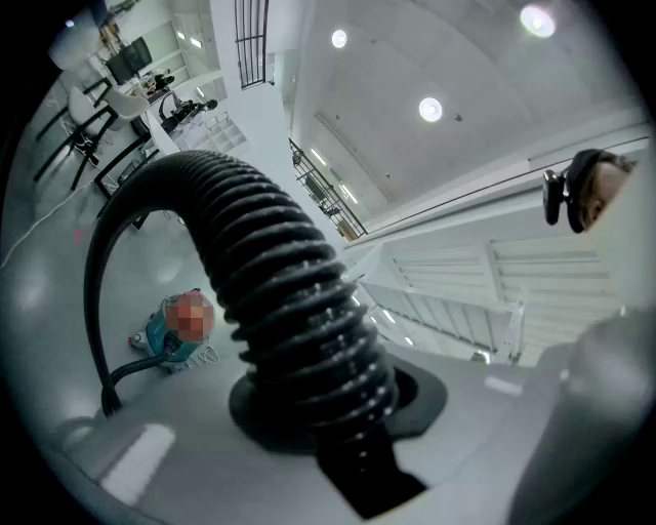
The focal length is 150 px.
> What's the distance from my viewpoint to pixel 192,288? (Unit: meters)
1.35 m
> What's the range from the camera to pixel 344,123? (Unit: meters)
5.27 m
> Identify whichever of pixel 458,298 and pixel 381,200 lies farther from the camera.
pixel 381,200
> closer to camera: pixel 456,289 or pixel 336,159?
pixel 456,289
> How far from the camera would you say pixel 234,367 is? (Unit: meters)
1.07 m
